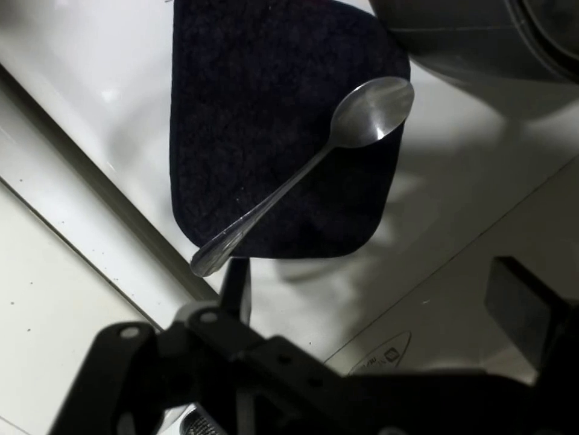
Is the point at 540,254 more in the foreground than the dark potholder at 255,103?
No.
depth from camera for the spoon at 373,115
(Unit: mm)
278
What's the distance from my viewpoint to the point at 339,208? (Unit: mm)
308
Work out how far the point at 231,108 is from the camera's viewpoint. (Unit: mm)
256
The point at 339,27 — depth? (Unit: mm)
264
Find the distance between the point at 308,197 and the camera. (Unit: mm)
295
depth check: the point at 528,115 beyond the point at 49,335?
Yes.
Say how far the dark potholder at 255,103 is from the spoon at 373,115. (Unit: mm)
75
